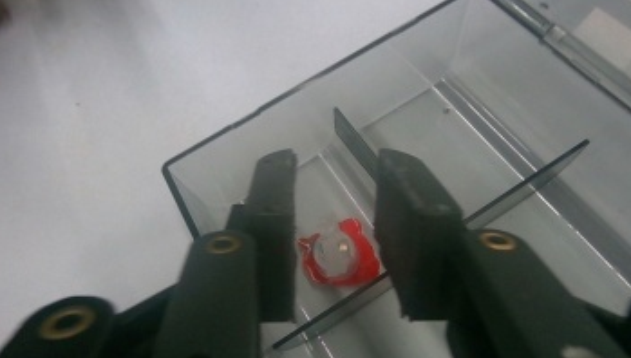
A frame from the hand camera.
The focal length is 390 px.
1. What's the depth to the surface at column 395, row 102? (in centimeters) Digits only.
16.6
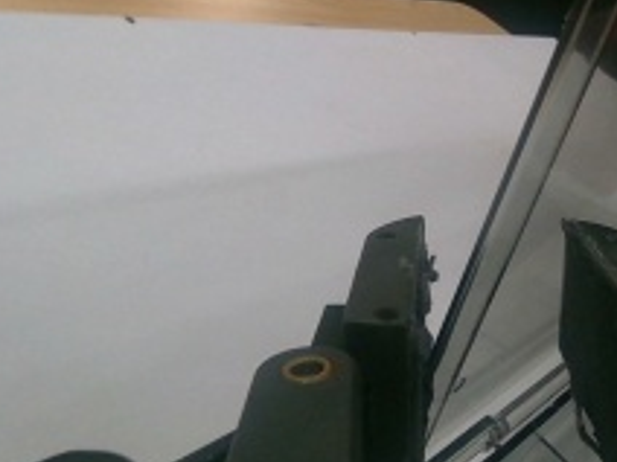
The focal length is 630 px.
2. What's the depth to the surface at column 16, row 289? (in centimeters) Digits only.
18.1
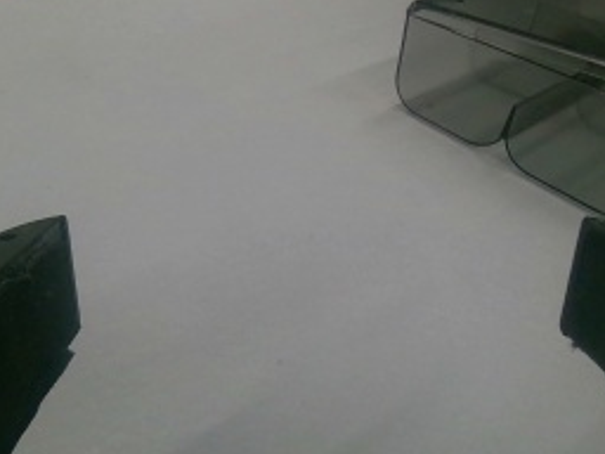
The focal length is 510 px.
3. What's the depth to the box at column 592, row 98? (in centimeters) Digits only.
18.8
